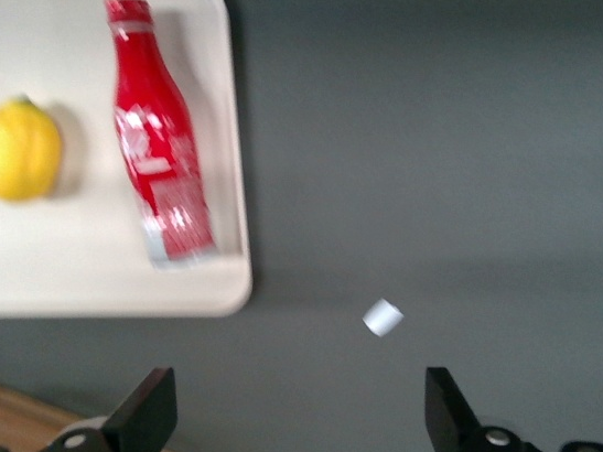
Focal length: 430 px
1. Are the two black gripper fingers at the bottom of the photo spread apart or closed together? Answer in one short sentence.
The two black gripper fingers are spread apart.
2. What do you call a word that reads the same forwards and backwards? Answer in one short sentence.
A word that reads the same both ways is called a palindrome.
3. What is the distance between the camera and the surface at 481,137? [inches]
12.6 inches
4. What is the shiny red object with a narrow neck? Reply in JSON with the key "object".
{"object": "bottle"}
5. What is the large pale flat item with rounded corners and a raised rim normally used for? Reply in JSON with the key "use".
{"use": "holding or carrying things"}
